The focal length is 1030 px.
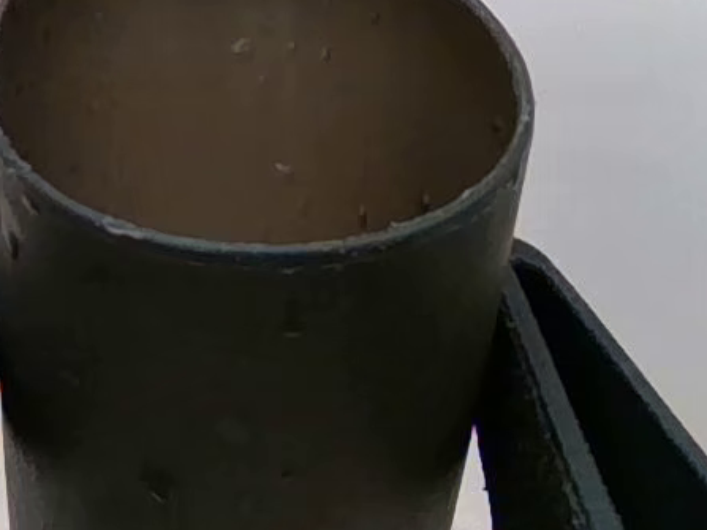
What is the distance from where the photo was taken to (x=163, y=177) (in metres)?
0.132

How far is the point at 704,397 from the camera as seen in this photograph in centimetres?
31.0

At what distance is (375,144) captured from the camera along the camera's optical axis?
131mm

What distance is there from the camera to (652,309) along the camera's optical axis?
302 mm

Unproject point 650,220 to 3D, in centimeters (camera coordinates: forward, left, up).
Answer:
(29.3, -7.6, 1.1)

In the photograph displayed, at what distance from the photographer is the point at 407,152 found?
0.419ft

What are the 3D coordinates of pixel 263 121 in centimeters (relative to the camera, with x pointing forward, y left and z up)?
(13.4, 1.2, 1.9)

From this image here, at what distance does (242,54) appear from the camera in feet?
0.428

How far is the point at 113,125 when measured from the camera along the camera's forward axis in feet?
0.416

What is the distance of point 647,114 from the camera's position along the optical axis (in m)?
0.283

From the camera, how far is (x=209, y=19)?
0.420 feet
